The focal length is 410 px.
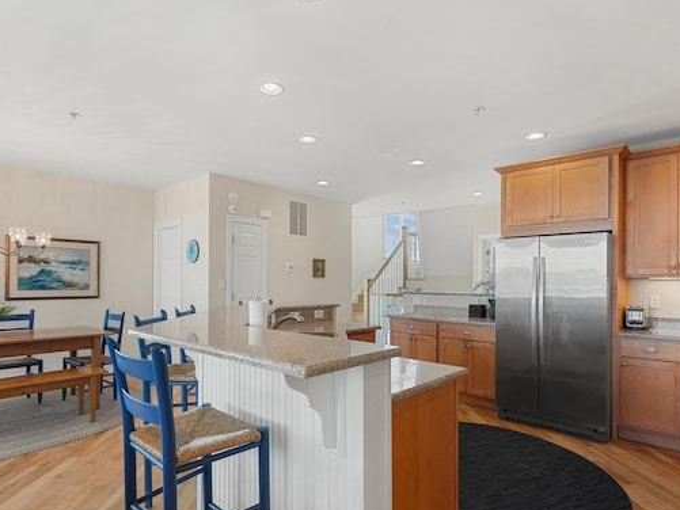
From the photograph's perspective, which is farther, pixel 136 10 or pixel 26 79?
pixel 26 79

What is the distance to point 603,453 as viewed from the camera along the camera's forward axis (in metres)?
3.10

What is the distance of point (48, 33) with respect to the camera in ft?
7.38

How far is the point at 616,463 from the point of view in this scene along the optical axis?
2.93m

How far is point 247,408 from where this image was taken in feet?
5.79

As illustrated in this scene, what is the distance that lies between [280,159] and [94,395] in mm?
2916

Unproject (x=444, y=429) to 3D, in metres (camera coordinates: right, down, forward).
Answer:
(0.45, 0.75, 1.72)

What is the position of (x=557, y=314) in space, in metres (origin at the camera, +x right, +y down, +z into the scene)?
(1.92, 0.53, 3.60)

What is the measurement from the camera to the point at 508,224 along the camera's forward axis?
4.00 meters

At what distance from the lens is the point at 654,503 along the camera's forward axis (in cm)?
236

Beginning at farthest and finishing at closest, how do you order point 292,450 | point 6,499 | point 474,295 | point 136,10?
point 474,295 → point 6,499 → point 136,10 → point 292,450

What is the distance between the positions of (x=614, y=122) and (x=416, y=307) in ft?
9.43

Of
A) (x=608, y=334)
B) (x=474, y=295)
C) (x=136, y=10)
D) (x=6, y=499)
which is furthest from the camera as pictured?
(x=474, y=295)

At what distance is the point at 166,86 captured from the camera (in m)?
2.83

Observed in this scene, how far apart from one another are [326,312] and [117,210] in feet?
12.2

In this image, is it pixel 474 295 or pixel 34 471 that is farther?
pixel 474 295

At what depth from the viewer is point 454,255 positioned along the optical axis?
8355mm

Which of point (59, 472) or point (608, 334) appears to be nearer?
point (59, 472)

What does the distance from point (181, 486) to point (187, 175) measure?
371cm

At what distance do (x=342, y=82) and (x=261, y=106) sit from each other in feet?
2.37

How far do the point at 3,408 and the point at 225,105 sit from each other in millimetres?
3854

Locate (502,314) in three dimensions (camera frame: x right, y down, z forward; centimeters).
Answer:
(156, 57, 391)

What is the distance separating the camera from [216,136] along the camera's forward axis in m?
3.80
